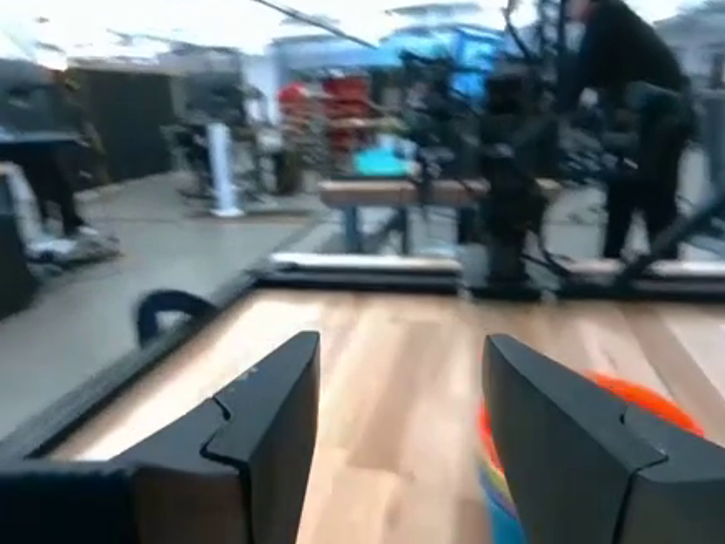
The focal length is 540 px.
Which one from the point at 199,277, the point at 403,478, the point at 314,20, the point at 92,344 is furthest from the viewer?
the point at 314,20

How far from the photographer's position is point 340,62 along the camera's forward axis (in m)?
5.113

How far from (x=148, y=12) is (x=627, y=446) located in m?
6.051

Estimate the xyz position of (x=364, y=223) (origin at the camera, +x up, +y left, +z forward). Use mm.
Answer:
(173, -6, 1898)

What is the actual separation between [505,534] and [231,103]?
5596mm

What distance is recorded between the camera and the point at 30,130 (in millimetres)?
3772

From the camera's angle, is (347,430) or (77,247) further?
(77,247)

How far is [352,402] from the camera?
1.607 ft

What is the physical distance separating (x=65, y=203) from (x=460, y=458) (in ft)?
14.238

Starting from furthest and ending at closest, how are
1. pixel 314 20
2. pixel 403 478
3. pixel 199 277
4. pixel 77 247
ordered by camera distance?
pixel 314 20, pixel 77 247, pixel 199 277, pixel 403 478

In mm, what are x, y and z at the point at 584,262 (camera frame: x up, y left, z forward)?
(13, -303, 731)

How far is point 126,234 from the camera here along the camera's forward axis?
4937mm

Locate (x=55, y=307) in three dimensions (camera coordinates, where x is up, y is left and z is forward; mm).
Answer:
(-217, 1867, 3250)

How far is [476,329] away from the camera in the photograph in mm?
628

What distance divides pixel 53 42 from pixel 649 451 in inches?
223.61

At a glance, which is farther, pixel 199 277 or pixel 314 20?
pixel 314 20

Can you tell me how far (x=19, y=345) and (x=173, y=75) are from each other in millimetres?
3522

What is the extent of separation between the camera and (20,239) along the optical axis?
321.0 centimetres

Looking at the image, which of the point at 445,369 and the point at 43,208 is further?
the point at 43,208

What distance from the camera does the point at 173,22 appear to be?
17.005 ft

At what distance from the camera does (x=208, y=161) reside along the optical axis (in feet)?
18.180

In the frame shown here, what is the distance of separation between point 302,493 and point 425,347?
0.508 m

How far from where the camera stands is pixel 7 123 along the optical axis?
11.885 feet
